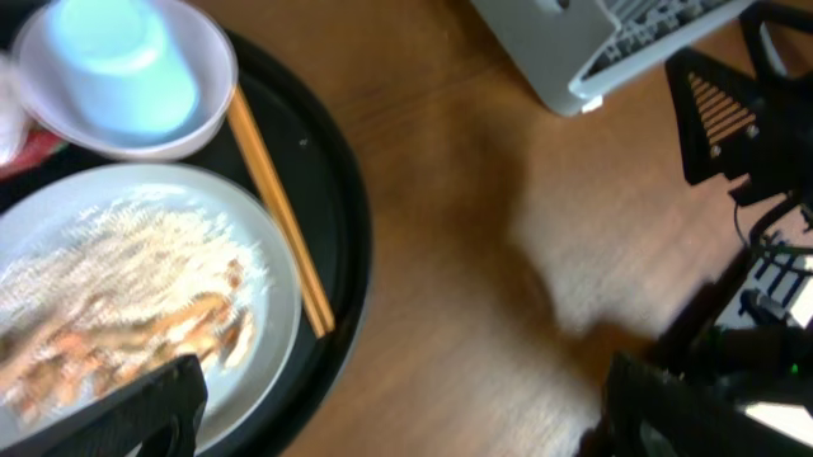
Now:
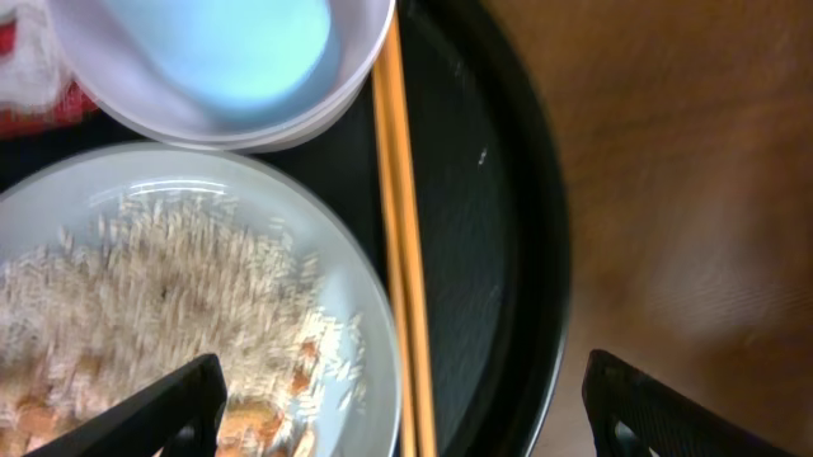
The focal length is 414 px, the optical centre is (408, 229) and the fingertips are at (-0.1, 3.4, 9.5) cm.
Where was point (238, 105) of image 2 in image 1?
[153, 132]
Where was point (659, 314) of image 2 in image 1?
[421, 201]
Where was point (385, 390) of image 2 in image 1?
[286, 275]
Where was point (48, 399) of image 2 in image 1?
[74, 326]
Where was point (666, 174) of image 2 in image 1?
[402, 133]
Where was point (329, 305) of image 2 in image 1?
[239, 238]
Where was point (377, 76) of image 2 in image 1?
[229, 112]
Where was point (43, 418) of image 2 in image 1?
[72, 337]
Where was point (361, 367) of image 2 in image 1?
[269, 266]
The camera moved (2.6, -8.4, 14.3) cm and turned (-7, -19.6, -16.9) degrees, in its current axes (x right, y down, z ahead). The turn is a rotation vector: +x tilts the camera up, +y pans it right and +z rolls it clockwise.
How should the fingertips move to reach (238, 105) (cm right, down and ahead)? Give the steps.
Same point in image 1: (153, 132)
Lens distortion: small
With the camera's turn undone = (153, 132) rotated by (7, 19.6, 16.9) degrees = (353, 47)
Parallax in x = 353 - 238 = 115 px
Pixels from centre = 353 - 408 = -55 px
Depth = (focal length * move right - pixels from centre * move ahead) / parallax = (414 * 2.6 - (-55) * 14.3) / 115 = (1076.4 - (-786.5)) / 115 = 1862.9 / 115 = 16.2 cm
Right of the camera = (x - centre x) * depth / focal length = (238 - 408) * 16.2 / 414 = -6.7 cm
Down from the camera = (y - centre y) * depth / focal length = (105 - 229) * 16.2 / 414 = -4.9 cm
Offset = (right, down, depth) - fingertips = (-6.7, -4.9, 16.2) - (-0.1, 3.4, 9.5) = (-6.6, -8.3, 6.7) cm
Between the fingers? no
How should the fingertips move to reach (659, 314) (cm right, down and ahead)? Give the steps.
Same point in image 1: (421, 201)
Lens distortion: small
With the camera's turn undone = (421, 201) rotated by (7, 19.6, 16.9) degrees = (586, 173)
Parallax in y = 173 - 314 = -141 px
Pixels from centre = 173 - 229 = -56 px
Depth = (focal length * move down - pixels from centre * move ahead) / parallax = (414 * (-8.4) - (-56) * 14.3) / (-141) = (-3477.6 - (-800.8)) / (-141) = -2676.8 / (-141) = 19.0 cm
Right of the camera ~ 11.7 cm
Down from the camera ~ 4.0 cm
Offset = (right, down, depth) - fingertips = (11.7, 4.0, 19.0) - (-0.1, 3.4, 9.5) = (11.8, 0.6, 9.5) cm
Between the fingers? no
